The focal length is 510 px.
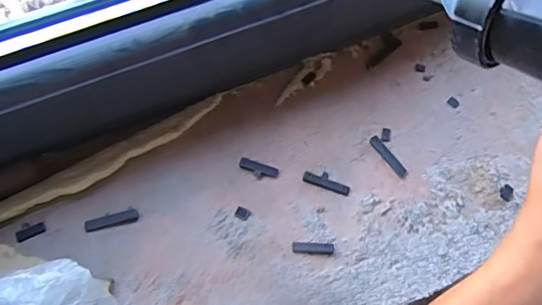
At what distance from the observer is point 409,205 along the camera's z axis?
42.9cm

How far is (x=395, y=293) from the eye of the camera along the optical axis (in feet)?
1.297

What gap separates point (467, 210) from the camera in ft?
1.406

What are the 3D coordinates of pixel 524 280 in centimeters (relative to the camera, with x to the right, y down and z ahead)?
(11.9, 6.0, 24.0)

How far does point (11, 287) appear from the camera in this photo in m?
0.326

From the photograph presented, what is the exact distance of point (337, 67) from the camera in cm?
48.3

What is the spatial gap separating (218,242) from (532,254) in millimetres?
239

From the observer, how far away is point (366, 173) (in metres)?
0.439

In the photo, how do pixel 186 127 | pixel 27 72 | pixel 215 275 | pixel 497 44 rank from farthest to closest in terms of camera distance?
pixel 186 127, pixel 215 275, pixel 27 72, pixel 497 44

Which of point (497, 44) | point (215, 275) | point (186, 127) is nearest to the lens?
point (497, 44)

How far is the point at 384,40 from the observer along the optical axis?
49.1 cm

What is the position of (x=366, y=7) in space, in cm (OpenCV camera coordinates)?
(9.1, -13.9, 49.0)

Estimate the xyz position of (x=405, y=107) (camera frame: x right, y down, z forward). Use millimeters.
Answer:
(124, -41, 470)

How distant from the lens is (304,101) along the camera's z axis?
18.44 inches

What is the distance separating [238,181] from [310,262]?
0.089 m

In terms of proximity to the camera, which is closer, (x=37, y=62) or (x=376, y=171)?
(x=37, y=62)

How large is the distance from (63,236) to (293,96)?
228 millimetres

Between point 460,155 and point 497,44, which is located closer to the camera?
point 497,44

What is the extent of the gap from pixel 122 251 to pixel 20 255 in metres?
0.076

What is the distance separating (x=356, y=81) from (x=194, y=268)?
226mm

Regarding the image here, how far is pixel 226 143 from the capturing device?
1.449 feet

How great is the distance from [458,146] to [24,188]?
14.62 inches

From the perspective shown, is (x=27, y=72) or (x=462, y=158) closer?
(x=27, y=72)
